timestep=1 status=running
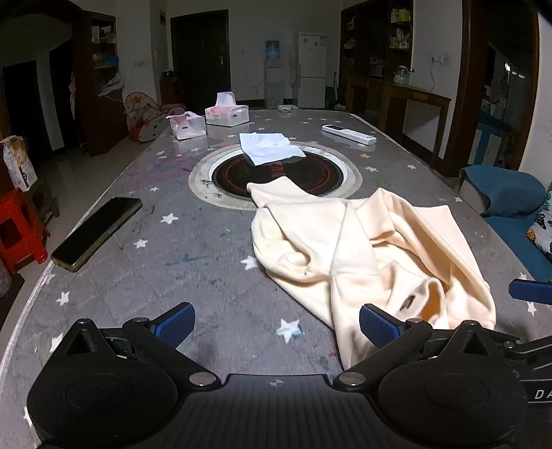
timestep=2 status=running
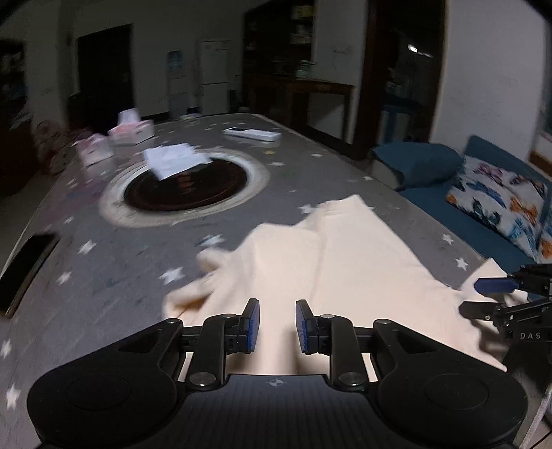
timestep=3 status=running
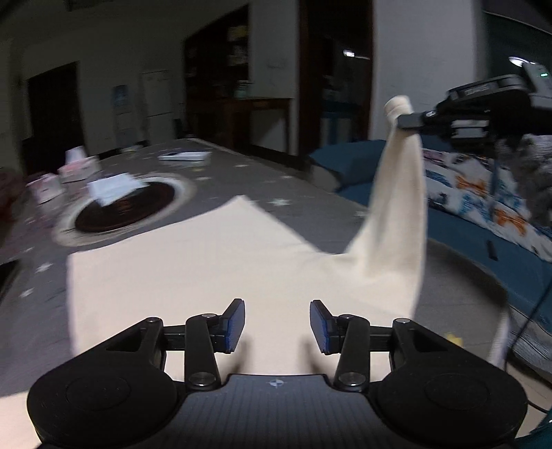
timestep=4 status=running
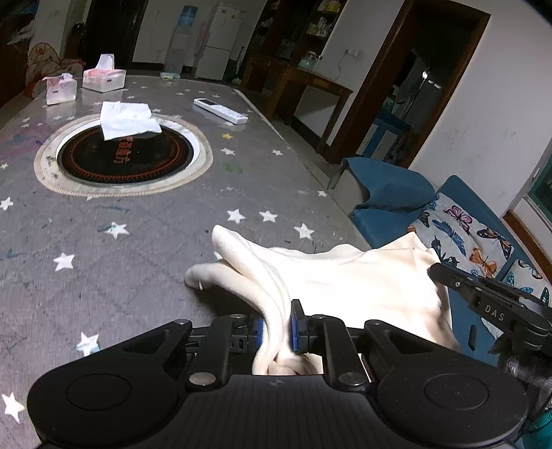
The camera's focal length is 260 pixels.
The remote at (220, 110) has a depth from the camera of 0.55 metres.
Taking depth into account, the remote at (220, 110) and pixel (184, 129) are 0.14 metres apart.
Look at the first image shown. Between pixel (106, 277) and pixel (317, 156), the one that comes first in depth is pixel (106, 277).
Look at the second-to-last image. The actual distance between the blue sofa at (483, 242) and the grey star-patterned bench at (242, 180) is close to 1.09 metres.
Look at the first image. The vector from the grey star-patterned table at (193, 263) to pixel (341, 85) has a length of 4.68 metres.
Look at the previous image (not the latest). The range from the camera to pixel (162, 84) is 3.43 metres.
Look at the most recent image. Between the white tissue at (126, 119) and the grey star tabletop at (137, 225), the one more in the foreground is the grey star tabletop.
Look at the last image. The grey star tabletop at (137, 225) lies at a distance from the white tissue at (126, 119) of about 0.31 metres.
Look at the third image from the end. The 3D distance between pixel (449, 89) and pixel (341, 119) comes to 1.29 metres.
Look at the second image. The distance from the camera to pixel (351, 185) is 0.44 metres.
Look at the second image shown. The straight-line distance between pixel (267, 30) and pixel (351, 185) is 4.19 metres.
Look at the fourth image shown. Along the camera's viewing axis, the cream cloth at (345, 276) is 0.21 metres out.
